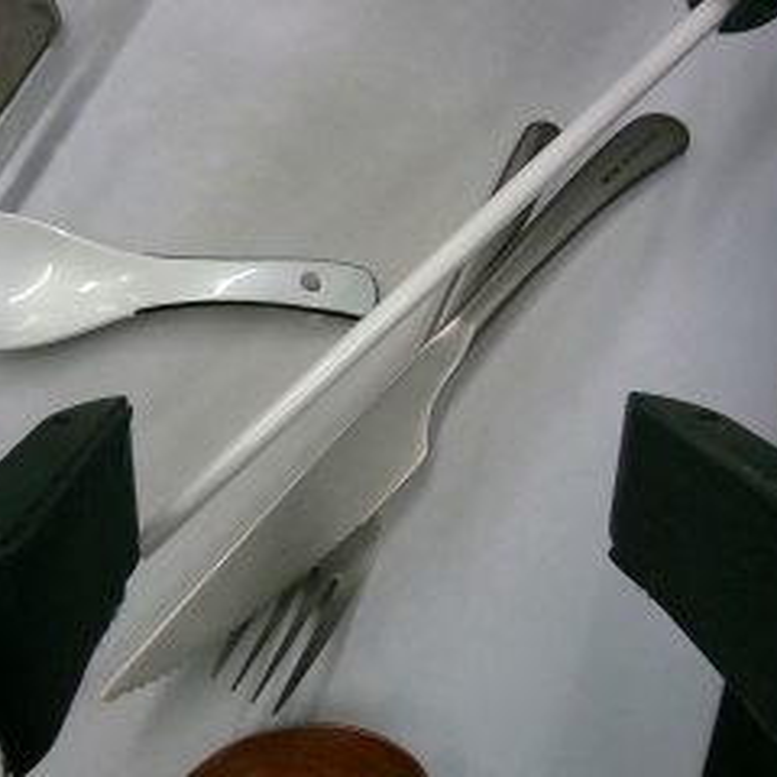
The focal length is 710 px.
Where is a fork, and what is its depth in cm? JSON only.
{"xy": [322, 594], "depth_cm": 18.4}
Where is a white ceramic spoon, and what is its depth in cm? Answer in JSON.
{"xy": [4, 283], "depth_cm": 19.8}
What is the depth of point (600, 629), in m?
0.180
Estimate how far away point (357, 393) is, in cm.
20.1
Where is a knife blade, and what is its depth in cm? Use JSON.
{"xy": [370, 461], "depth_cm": 18.0}
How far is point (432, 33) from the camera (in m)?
0.240
